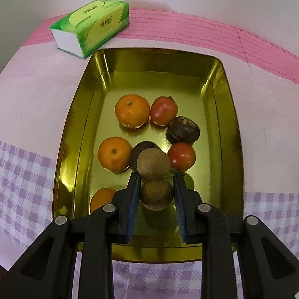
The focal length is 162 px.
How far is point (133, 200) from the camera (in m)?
0.09
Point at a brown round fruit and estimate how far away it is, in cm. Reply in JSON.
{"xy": [154, 164], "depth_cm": 11.8}
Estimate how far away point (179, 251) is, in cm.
13.1
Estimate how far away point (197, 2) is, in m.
0.28
